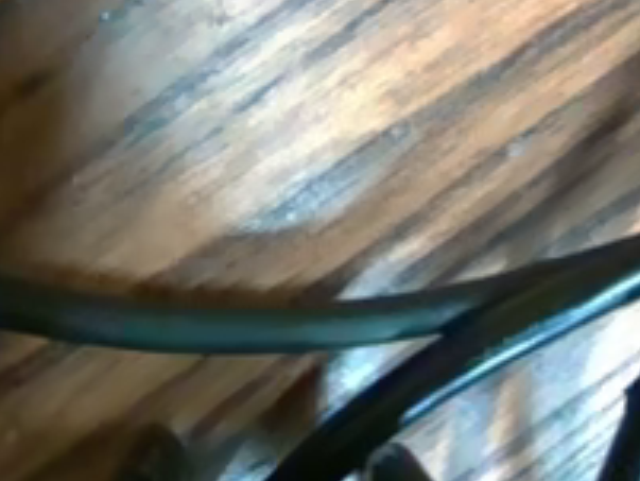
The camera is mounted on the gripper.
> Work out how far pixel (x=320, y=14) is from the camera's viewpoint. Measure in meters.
0.084 m
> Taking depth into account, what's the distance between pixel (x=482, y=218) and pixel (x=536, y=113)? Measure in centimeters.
1.1 cm
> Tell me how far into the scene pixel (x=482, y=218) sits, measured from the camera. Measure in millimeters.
100 mm
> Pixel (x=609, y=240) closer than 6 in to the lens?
Yes
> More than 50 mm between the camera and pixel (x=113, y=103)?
Yes
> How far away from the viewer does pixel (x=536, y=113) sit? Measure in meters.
0.097 m
